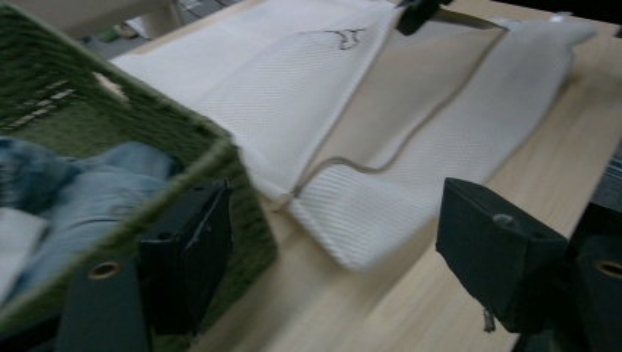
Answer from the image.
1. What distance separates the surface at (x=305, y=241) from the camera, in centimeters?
Around 25.8 centimeters.
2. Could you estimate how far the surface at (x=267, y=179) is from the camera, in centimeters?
It's about 28.2 centimeters away.
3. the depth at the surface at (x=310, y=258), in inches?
Somewhere near 9.7 inches.
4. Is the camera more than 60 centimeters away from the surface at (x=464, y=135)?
No
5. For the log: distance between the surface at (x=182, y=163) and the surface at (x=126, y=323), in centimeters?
About 22.3 centimeters apart.
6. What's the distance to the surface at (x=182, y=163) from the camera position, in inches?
It's 10.2 inches away.
